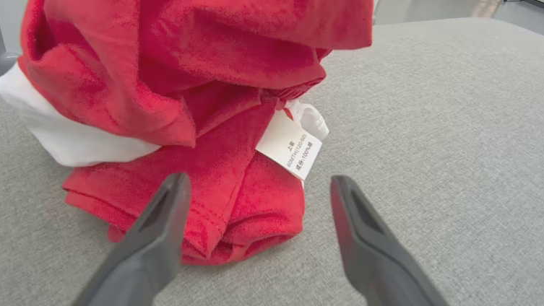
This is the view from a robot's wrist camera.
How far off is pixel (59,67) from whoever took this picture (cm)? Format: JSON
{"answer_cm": 11.0}

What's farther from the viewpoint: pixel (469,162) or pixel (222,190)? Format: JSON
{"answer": "pixel (469,162)"}

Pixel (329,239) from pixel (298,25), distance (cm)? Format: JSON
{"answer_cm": 10.7}

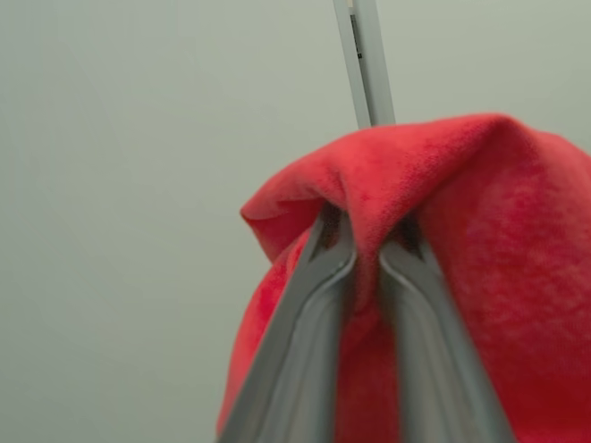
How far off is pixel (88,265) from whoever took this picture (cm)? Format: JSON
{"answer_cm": 55.2}

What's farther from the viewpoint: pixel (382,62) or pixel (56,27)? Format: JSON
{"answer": "pixel (382,62)"}

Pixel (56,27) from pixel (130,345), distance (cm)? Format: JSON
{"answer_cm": 38.2}

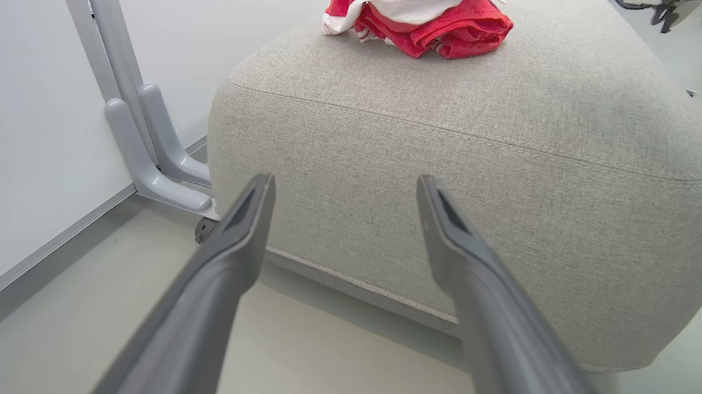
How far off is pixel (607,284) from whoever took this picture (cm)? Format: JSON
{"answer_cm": 29.6}

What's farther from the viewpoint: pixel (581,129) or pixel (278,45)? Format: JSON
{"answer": "pixel (278,45)"}

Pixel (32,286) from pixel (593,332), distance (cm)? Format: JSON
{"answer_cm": 71.0}

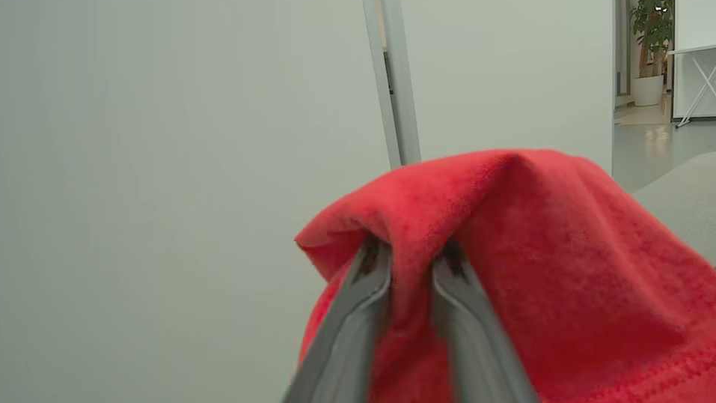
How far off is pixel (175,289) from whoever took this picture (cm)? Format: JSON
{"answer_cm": 53.7}

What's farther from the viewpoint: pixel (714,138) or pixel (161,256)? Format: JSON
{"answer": "pixel (714,138)"}

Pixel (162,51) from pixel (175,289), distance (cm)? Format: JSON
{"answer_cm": 31.7}

